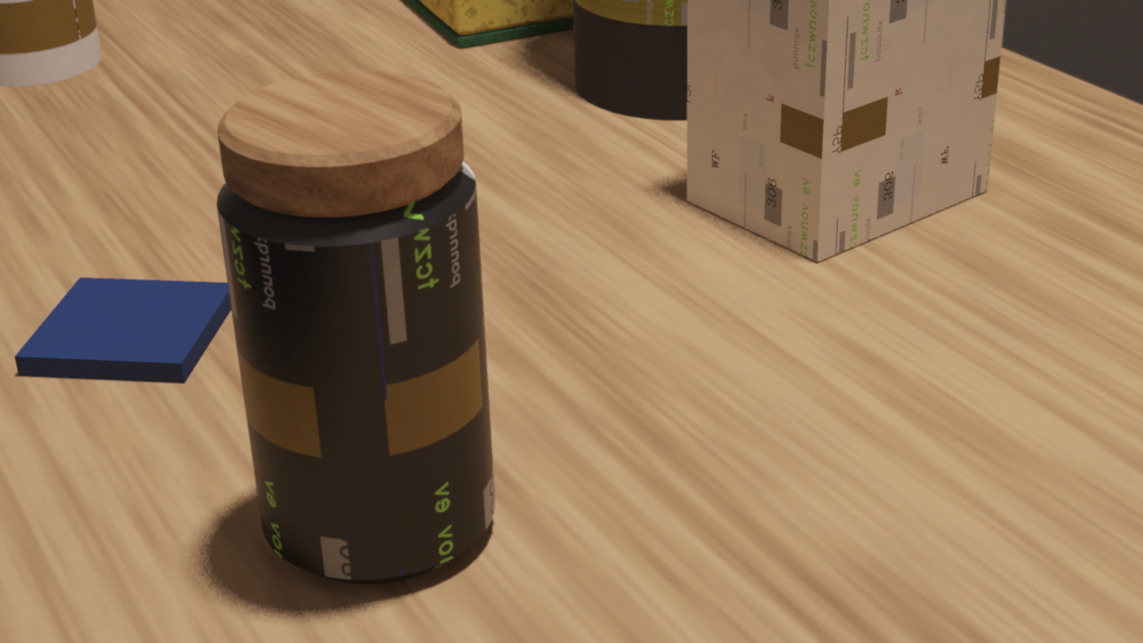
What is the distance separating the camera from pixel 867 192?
58.2cm

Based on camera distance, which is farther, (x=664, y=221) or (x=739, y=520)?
(x=664, y=221)

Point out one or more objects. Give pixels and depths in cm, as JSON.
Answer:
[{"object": "tile", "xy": [126, 330], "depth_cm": 53.7}]

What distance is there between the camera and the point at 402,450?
0.407 m

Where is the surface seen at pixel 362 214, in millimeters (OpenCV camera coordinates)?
(-46, -24, 381)

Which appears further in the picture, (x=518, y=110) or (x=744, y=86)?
(x=518, y=110)

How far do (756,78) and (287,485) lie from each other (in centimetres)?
23.7

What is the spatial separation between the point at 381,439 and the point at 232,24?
46.0 centimetres

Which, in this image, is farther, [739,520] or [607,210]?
[607,210]

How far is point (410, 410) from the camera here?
0.403 metres

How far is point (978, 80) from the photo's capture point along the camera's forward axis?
0.598 m

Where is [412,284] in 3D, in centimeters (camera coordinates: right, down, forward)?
(-3.6, -0.8, 38.9)

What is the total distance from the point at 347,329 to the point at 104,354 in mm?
163

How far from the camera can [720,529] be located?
17.60 inches

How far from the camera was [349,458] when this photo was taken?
0.406 m

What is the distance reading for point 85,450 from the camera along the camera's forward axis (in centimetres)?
49.0

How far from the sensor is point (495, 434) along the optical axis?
0.491 metres

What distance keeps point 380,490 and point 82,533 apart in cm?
9.5
